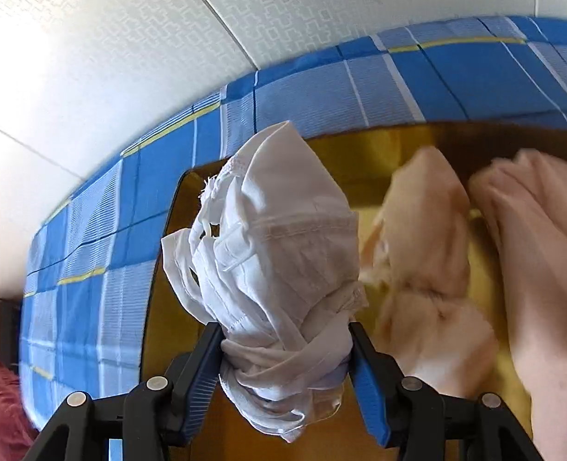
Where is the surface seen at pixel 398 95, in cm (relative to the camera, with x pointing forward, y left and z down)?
(19.3, -9.0, -10.8)

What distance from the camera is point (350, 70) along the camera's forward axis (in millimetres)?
222

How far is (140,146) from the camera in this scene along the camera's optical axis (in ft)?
1.10

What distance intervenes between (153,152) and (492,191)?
0.34m

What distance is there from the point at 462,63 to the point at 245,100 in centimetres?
21.2

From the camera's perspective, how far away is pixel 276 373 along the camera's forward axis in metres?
0.09

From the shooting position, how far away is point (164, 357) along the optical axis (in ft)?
0.56

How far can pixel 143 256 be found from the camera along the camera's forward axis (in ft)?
0.84

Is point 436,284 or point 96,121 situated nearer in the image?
point 436,284

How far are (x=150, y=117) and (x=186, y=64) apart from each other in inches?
3.85

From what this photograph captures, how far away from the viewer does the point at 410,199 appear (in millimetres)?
117

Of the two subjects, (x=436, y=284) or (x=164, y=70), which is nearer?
(x=436, y=284)

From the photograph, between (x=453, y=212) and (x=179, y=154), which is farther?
(x=179, y=154)

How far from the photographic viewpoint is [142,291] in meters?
0.24

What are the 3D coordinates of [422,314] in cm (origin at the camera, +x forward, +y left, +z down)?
(10.4, -5.8, 3.4)

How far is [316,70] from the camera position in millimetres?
240

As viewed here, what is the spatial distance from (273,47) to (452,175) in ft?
0.79

